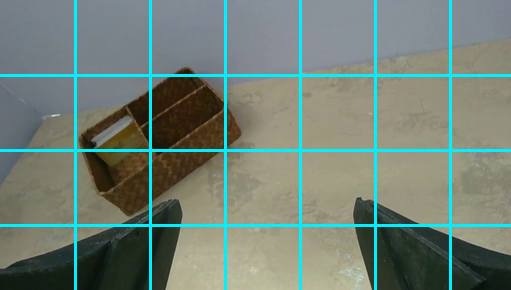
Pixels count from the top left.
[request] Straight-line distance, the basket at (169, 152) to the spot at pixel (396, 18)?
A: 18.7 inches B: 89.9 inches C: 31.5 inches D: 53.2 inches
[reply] A: 18.7 inches
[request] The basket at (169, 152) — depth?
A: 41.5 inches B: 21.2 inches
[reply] B: 21.2 inches
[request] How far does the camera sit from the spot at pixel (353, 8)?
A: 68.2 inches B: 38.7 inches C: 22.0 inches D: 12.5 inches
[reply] C: 22.0 inches
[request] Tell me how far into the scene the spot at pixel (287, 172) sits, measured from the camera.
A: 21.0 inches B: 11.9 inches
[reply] A: 21.0 inches
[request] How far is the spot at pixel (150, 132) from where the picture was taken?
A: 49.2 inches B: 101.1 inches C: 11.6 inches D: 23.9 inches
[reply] D: 23.9 inches
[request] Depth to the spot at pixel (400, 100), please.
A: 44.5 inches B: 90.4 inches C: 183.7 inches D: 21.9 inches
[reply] D: 21.9 inches
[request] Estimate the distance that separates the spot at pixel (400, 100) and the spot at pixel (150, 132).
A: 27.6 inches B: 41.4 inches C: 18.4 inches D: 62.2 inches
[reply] C: 18.4 inches
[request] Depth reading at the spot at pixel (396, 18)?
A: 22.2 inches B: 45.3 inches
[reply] A: 22.2 inches
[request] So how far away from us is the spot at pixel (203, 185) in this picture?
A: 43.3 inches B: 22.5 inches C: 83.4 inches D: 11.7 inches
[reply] B: 22.5 inches
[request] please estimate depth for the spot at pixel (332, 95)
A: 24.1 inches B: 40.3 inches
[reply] A: 24.1 inches
